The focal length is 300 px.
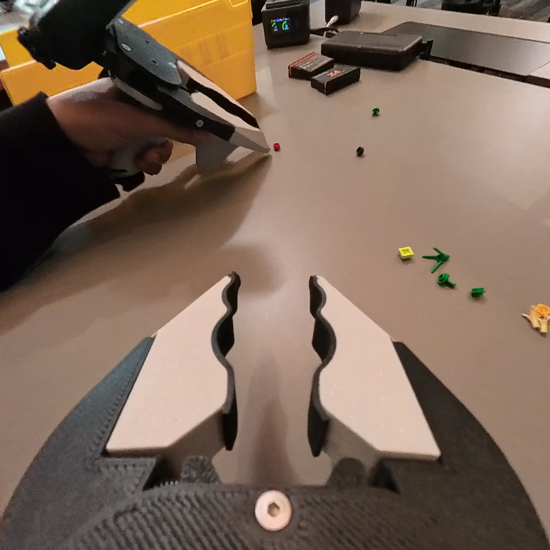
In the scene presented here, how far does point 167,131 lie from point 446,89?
0.328m

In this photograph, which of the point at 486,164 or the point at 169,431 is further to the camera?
the point at 486,164

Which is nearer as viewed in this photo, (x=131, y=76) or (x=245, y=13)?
(x=131, y=76)

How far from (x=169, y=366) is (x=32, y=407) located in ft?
0.572

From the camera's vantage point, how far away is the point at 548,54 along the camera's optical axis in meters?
0.396

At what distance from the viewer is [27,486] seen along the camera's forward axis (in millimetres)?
52

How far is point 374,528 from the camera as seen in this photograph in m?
0.043

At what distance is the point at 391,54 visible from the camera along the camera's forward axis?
16.58 inches

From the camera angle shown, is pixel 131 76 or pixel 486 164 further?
pixel 486 164

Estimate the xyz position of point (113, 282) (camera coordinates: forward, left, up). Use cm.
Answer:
(24.8, 13.4, -1.0)

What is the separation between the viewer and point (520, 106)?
0.330 m

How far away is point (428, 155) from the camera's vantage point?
0.299 metres

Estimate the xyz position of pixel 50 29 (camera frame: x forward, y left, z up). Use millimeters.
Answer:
(203, 139, 149)

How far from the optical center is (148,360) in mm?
82

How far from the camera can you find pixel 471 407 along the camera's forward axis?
0.150 metres

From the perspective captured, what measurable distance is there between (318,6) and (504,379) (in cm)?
80.4

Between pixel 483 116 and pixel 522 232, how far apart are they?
17.4 cm
